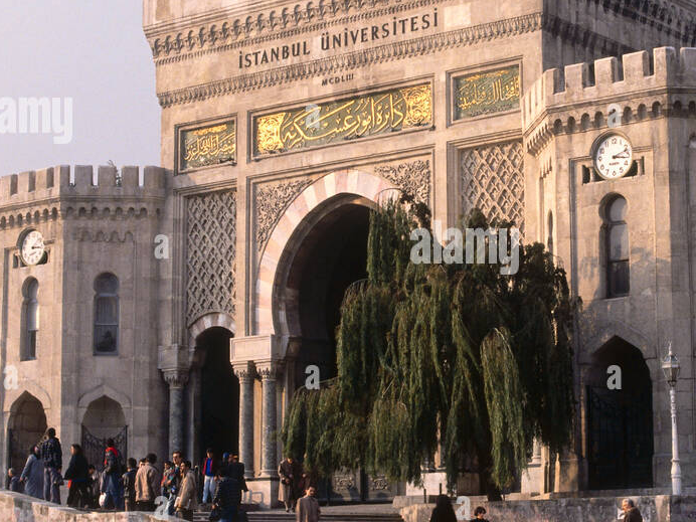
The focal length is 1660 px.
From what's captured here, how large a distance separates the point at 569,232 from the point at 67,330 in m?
12.1

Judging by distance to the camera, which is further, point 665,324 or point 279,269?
point 279,269

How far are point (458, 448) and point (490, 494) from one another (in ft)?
4.76

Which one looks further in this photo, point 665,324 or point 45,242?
point 45,242

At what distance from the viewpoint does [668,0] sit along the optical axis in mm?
33583

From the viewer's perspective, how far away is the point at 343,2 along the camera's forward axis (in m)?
33.8

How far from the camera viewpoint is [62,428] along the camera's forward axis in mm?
34844

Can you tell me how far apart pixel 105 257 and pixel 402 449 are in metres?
12.0

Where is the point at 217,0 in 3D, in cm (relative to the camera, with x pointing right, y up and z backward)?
(-277, 557, -3584)

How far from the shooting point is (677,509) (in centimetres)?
2264

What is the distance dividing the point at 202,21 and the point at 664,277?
13.5 metres

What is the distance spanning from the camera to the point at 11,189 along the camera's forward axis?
36864 millimetres

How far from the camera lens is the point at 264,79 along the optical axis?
35075 mm

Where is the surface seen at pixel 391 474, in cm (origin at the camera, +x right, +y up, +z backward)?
(68, -334, -2589)

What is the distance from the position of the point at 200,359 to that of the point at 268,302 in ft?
7.99

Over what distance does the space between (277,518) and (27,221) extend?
11.3 metres

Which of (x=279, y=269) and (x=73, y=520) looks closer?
(x=73, y=520)

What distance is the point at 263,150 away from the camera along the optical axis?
35.0 m

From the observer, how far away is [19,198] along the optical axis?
3647 cm

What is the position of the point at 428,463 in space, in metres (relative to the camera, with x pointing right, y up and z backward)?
(1.32, -3.30, -26.98)

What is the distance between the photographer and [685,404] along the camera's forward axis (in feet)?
87.1
